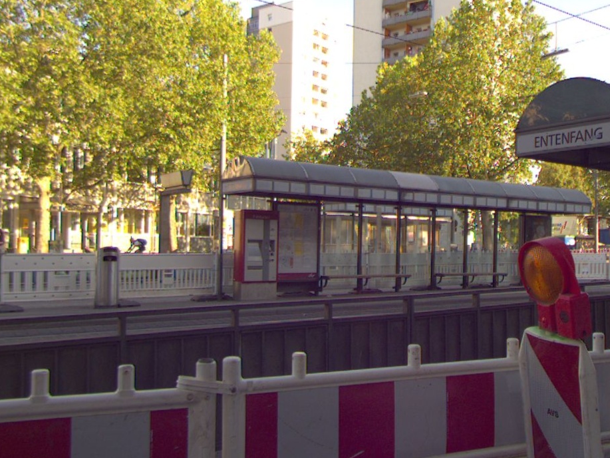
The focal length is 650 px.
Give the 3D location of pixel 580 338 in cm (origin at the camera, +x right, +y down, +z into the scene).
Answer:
(260, 99, 598)

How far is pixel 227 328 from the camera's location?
10.6 m

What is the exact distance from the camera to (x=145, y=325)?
10903 mm

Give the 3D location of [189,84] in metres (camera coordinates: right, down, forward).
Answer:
(-5.85, -7.12, 34.20)

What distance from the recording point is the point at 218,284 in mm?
15145

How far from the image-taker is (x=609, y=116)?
21.7ft

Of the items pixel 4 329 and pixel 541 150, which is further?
pixel 4 329

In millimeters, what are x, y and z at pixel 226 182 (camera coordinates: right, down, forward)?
(-1685, -991, 14500)

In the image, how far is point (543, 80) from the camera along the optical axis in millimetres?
7311

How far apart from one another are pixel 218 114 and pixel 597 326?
96.4 feet

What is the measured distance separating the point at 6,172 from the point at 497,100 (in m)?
34.6

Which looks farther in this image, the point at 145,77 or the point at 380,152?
the point at 380,152

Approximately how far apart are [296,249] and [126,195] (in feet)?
118

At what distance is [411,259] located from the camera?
1856cm

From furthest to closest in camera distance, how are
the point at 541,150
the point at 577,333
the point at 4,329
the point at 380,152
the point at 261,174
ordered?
the point at 380,152
the point at 261,174
the point at 4,329
the point at 541,150
the point at 577,333

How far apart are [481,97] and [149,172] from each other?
25.7 m

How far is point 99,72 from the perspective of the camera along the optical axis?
32.7 m

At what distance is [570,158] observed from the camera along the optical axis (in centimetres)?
833

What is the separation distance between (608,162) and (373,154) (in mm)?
44660

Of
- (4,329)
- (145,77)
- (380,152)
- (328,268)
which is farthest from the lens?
(380,152)

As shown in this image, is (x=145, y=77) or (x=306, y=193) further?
(x=145, y=77)

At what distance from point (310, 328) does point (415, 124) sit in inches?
1660

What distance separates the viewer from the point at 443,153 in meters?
43.0
